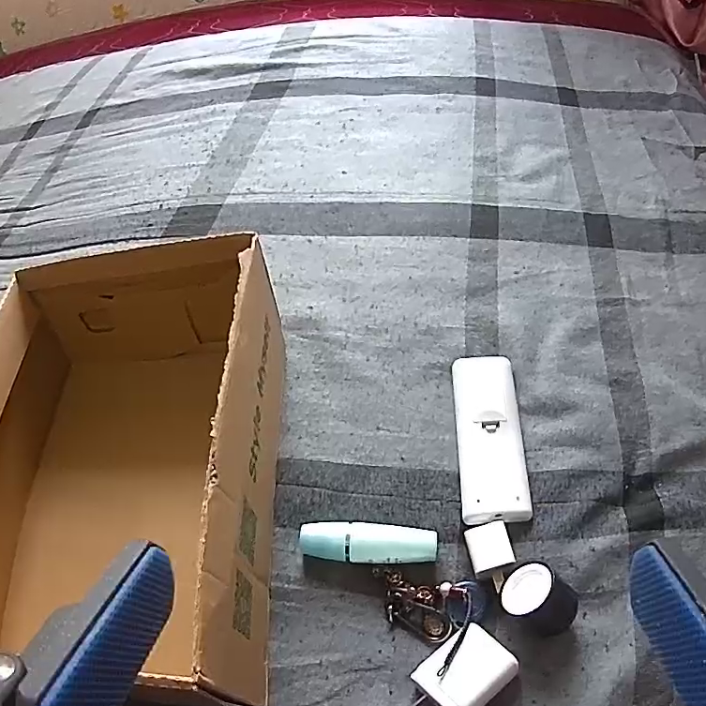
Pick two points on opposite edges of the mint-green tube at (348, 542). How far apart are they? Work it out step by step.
Real size ≈ 8.9 cm
Opposite edges: (298, 540), (437, 546)
Apparent size = √((437 - 298)² + (546 - 540)²) = 139 px
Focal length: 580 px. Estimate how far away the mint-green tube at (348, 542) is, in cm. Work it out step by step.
Depth = focal length × real size / apparent size = 580 × 8.9 / 139 = 37.1 cm
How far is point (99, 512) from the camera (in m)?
0.38
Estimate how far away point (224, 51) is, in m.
0.83
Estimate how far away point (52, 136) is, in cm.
73.3
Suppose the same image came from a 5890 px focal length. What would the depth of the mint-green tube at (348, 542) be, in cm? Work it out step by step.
Depth = focal length × real size / apparent size = 5890 × 8.9 / 139 = 377.1 cm
